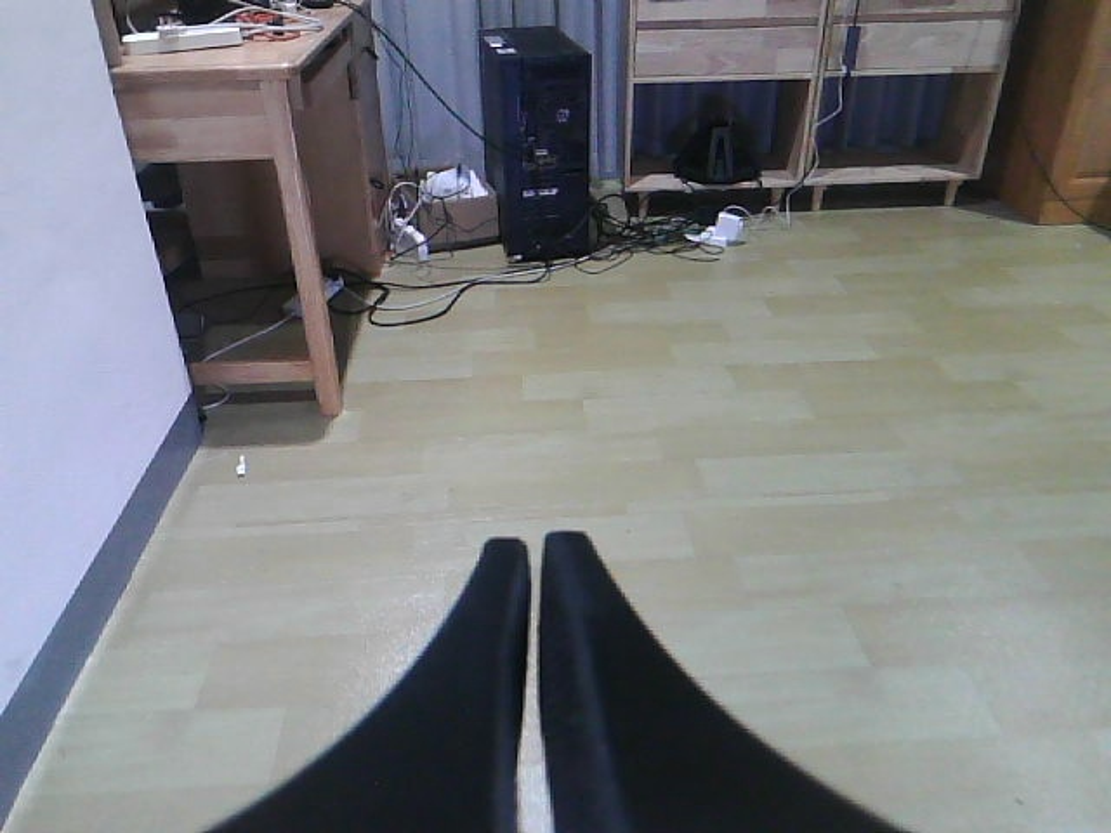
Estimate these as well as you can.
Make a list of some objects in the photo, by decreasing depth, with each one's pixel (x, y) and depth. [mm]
wooden cabinet: [854, 91], 3049 mm
wooden shelf: [893, 172], 2942 mm
wooden shelf: [773, 179], 2910 mm
black backpack: [716, 153], 2851 mm
white power adapter: [728, 229], 2718 mm
small white object: [728, 226], 2718 mm
wooden cabinet: [1051, 162], 2716 mm
cardboard box: [455, 223], 2700 mm
white power adapter: [407, 238], 2674 mm
wooden cabinet: [235, 209], 2438 mm
black computer tower: [535, 82], 2363 mm
white power strip: [167, 39], 1631 mm
wooden desk: [252, 99], 1566 mm

